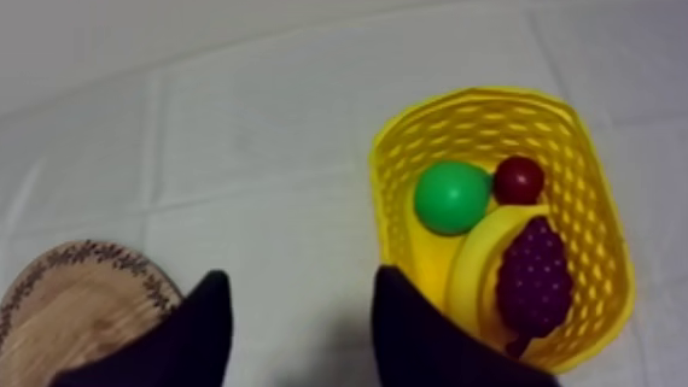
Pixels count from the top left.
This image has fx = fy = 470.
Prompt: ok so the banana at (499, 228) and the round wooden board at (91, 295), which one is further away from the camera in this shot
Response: the round wooden board

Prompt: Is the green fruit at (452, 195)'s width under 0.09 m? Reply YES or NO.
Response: YES

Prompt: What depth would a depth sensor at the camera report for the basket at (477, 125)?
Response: about 0.387 m

